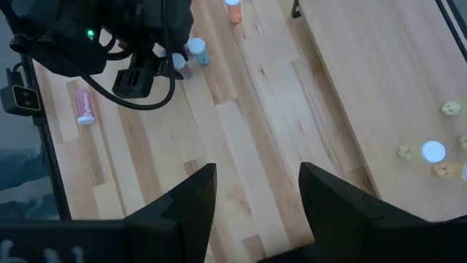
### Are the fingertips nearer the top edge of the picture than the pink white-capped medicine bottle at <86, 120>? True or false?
False.

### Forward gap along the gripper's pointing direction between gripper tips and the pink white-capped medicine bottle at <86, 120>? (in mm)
Roughly 312 mm.

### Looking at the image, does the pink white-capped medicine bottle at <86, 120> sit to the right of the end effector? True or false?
false

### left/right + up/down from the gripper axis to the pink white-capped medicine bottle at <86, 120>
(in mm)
Left by 284 mm, then down by 73 mm.

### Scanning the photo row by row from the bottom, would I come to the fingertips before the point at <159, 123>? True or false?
True.

